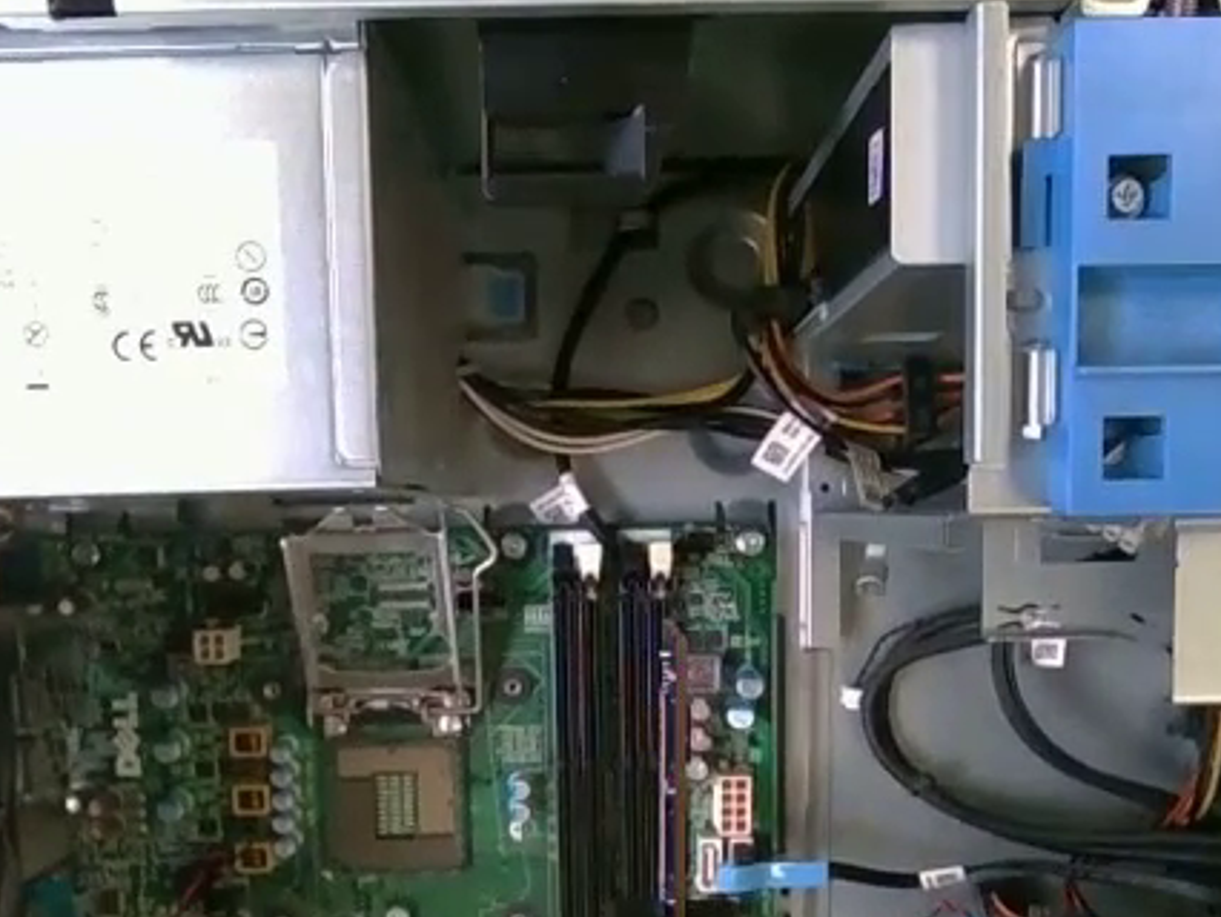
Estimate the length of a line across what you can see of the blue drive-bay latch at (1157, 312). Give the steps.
True size ≈ 8.1 cm
Edge pixels: (1153, 513), (1165, 18)
Apparent size = √((1165 - 1153)² + (513 - 18)²) = 495 px
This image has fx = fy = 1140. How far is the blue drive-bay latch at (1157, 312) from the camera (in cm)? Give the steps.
Distance = focal length · true size / apparent size = 1140 · 8.1 / 495 = 18.7 cm
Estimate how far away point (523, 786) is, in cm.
34.9
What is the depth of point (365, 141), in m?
0.20
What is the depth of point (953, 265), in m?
0.20
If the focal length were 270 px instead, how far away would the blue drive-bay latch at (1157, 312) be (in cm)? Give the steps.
Distance = focal length · true size / apparent size = 270 · 8.1 / 495 = 4.4 cm
